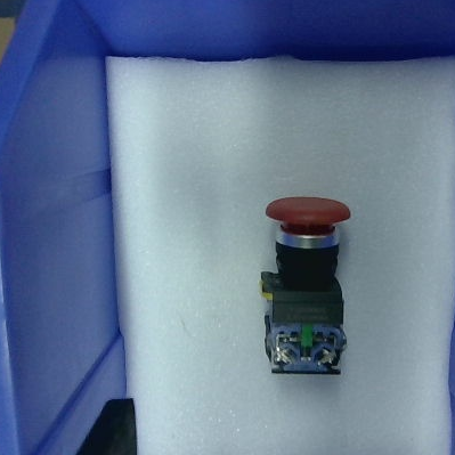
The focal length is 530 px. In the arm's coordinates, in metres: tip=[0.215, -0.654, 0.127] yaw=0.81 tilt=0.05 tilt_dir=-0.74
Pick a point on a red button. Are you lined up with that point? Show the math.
Red button: at (307, 287)
Going straight down, the gripper lands at: (287, 317)
Error right in the image ≈ 0.010 m
Error up in the image ≈ 0.013 m
Image right, in the arm's axes = (cos(yaw), sin(yaw)) = (cos(0.81), sin(0.81)) = (0.689, 0.724)
Image up, in the arm's axes = (-sin(yaw), cos(yaw)) = (-0.724, 0.689)
Move = error right * image right + error up * image up = 0.010 * (0.689, 0.724) + 0.013 * (-0.724, 0.689) = (-0.003, 0.016) m
Goal = tip + move = (0.215, -0.654) + (-0.003, 0.016) = (0.212, -0.638) m
Distance to move = sqrt((-0.003)^2 + 0.016^2) = 0.016 m
Lined up (within 0.02 m)? 0.016 < 0.02, so yes
